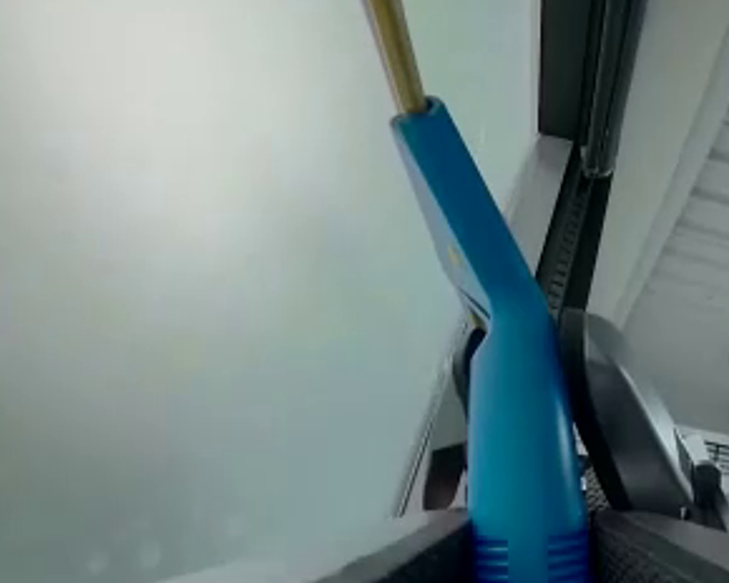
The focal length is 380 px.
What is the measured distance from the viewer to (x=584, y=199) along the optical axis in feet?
1.505

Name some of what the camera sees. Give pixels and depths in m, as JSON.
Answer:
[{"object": "handle", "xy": [524, 523], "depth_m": 0.073}]

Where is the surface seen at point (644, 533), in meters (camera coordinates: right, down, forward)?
(0.052, 0.051, 0.053)

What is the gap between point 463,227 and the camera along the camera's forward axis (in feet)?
0.328

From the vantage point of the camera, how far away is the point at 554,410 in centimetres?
8.3

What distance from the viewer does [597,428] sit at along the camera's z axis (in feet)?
0.264

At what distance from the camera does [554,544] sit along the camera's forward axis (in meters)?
0.069

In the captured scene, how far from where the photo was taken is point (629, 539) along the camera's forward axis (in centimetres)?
5.4

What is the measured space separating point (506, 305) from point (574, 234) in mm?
415

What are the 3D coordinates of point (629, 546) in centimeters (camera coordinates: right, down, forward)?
(4.9, 5.3, 5.3)

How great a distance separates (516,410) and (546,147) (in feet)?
1.715

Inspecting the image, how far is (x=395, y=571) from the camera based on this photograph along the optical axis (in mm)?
62

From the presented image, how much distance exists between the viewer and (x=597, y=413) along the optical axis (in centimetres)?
8.0
